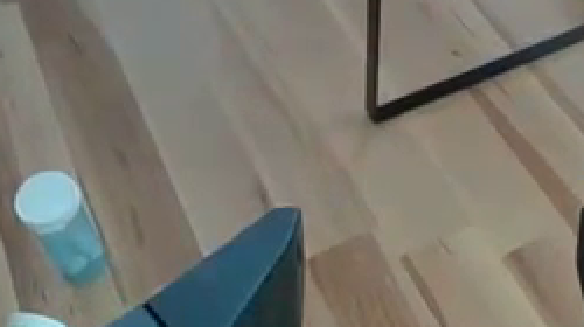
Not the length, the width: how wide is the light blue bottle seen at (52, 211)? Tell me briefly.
roughly 2.4 cm
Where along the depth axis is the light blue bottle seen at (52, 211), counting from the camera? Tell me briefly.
Depth: 32.5 cm.
